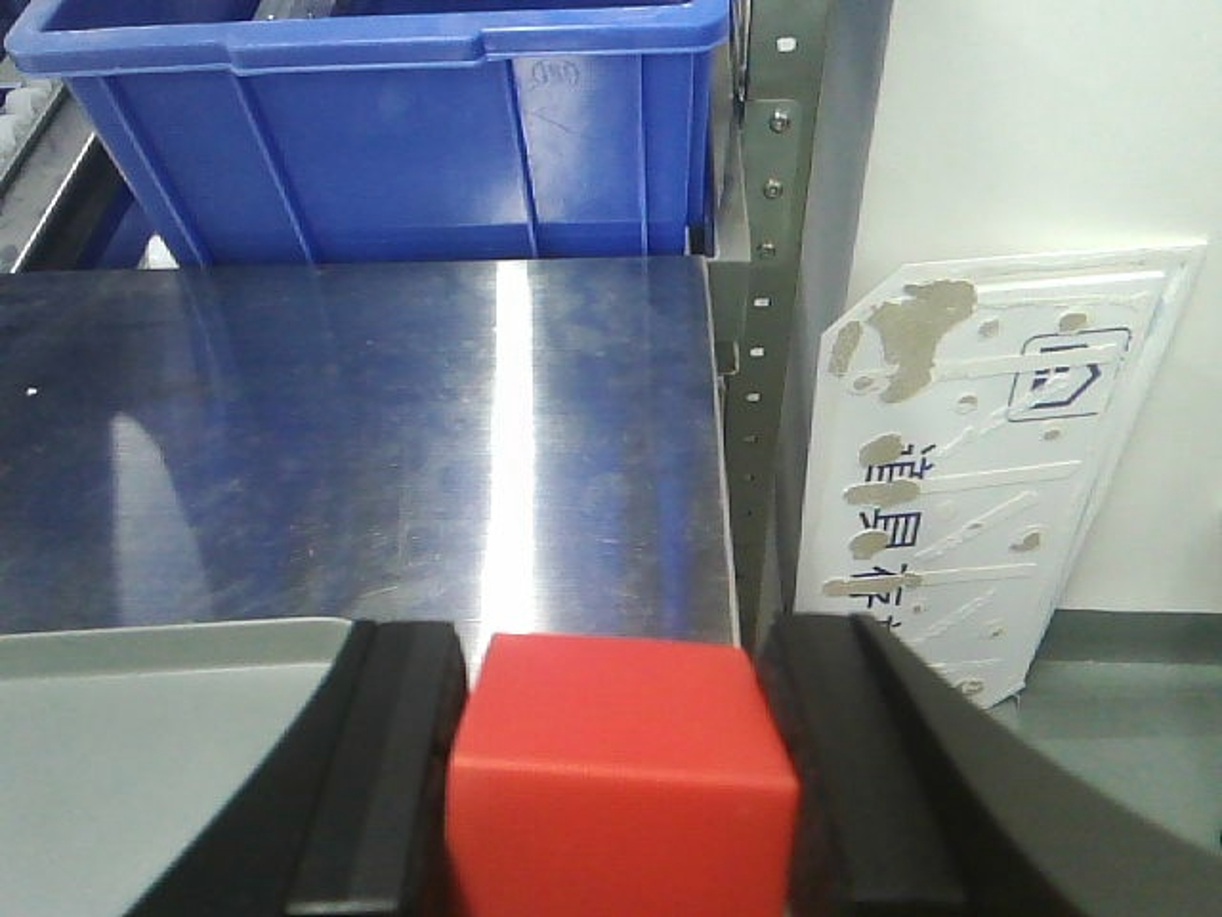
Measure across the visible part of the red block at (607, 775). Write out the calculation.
Actual span ≈ 3.2 cm
Opposite edges: (449, 775), (793, 775)
Apparent span = 793 - 449 = 344 px
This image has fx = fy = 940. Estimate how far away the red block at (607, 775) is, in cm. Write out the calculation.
Distance = focal length · actual span / apparent span = 940 · 3.2 / 344 = 8.7 cm
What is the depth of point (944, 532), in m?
1.004
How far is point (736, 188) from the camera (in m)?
0.614
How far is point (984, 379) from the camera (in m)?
0.875
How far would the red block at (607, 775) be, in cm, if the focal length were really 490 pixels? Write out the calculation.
Distance = focal length · actual span / apparent span = 490 · 3.2 / 344 = 4.6 cm
